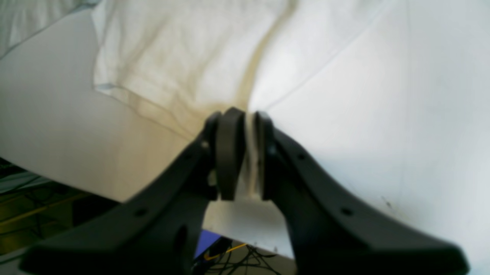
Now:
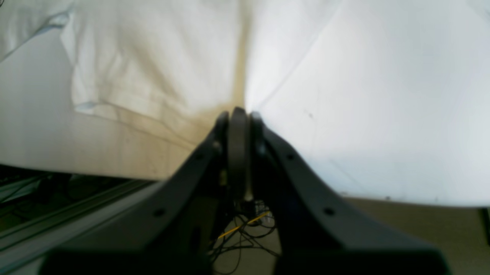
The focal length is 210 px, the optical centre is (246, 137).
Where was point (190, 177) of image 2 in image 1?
on the gripper
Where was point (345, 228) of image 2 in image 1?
on the gripper
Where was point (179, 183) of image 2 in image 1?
on the gripper
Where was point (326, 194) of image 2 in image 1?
on the gripper
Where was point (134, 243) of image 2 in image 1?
on the gripper
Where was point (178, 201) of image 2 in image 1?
on the gripper
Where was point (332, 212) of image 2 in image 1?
on the gripper
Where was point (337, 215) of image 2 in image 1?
on the gripper
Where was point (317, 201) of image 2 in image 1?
on the gripper
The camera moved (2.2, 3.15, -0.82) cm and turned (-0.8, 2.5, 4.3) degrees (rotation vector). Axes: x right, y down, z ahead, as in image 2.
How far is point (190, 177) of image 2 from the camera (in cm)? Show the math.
Match in image 1: it moves with the camera, so can't triangulate
Estimated depth ≈ 7.3 cm
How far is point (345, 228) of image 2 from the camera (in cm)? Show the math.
Match in image 1: it moves with the camera, so can't triangulate
Estimated depth ≈ 5.2 cm
